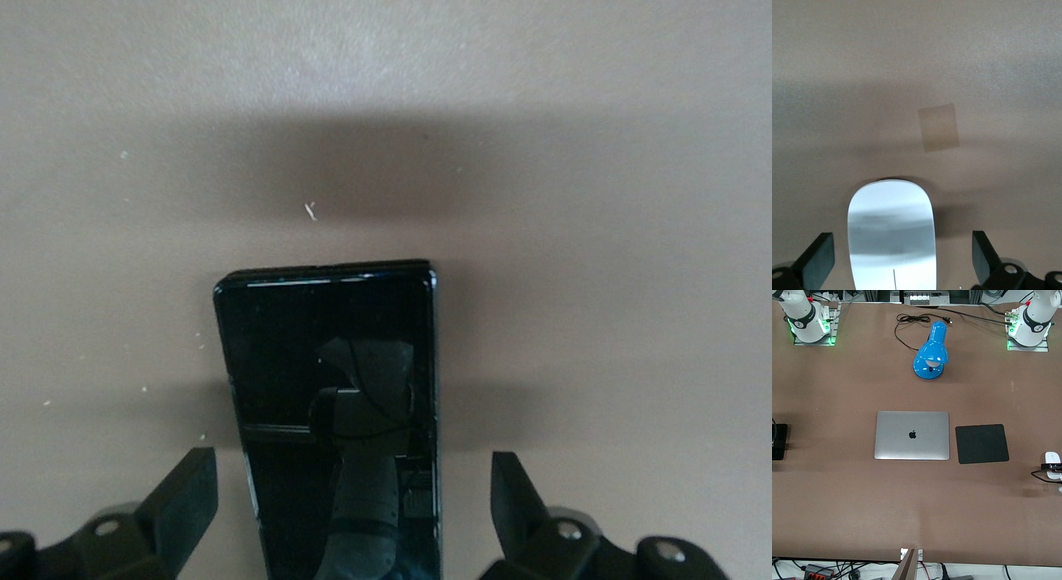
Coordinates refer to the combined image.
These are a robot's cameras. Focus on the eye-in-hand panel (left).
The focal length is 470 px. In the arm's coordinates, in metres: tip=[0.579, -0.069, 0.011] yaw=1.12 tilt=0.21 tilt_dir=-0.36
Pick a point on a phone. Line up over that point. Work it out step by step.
Phone: at (332, 409)
Going straight down, the gripper lands at: (358, 461)
Error right in the picture ~ -0.008 m
Error up in the picture ~ 0.022 m
Picture right, in the arm's axes = (cos(yaw), sin(yaw)) = (cos(1.12), sin(1.12)) = (0.436, 0.900)
Picture up, in the arm's axes = (-sin(yaw), cos(yaw)) = (-0.900, 0.436)
Move = error right * picture right + error up * picture up = -0.008 * (0.436, 0.900) + 0.022 * (-0.900, 0.436) = (-0.023, 0.002) m
Target = tip + move = (0.579, -0.069) + (-0.023, 0.002) = (0.556, -0.067) m
Distance to move = sqrt((-0.023)**2 + 0.002**2) = 0.023 m
Lined up to begin with (within 0.02 m)? 0.023 >= 0.02, so no
